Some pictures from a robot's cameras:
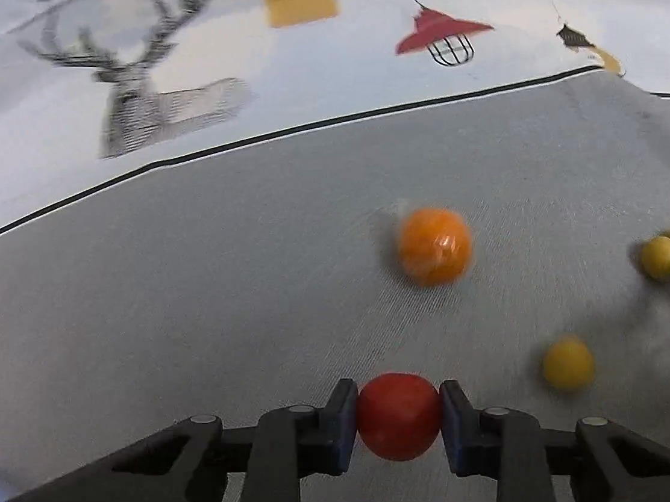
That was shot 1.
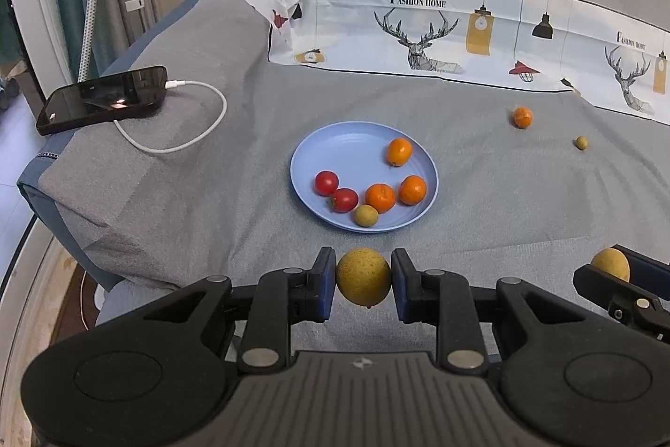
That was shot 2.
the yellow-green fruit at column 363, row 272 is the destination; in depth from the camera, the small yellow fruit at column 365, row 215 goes closer
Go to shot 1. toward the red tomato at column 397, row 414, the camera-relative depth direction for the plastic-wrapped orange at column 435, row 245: closer
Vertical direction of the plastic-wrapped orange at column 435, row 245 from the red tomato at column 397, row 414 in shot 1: up
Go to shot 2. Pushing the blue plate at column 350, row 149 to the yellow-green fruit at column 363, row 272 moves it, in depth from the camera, closer
